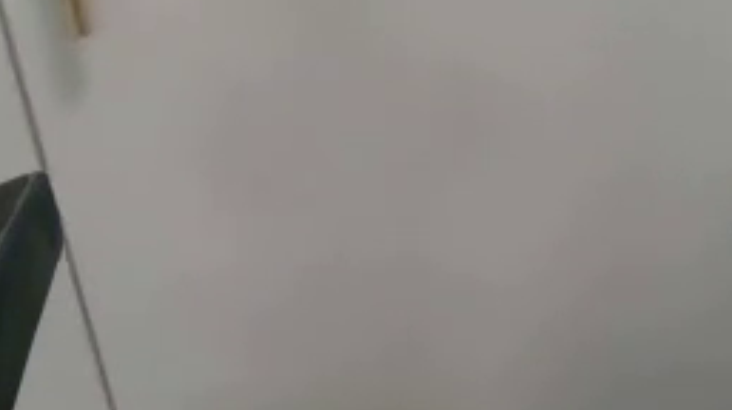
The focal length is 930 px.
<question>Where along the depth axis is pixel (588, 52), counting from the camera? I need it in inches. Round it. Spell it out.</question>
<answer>fourteen inches</answer>
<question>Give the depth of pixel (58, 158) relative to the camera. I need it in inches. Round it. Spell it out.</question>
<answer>sixteen inches</answer>
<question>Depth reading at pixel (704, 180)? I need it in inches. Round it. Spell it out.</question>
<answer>sixteen inches</answer>
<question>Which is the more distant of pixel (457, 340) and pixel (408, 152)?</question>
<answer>pixel (457, 340)</answer>
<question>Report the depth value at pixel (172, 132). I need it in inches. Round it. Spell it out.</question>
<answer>sixteen inches</answer>
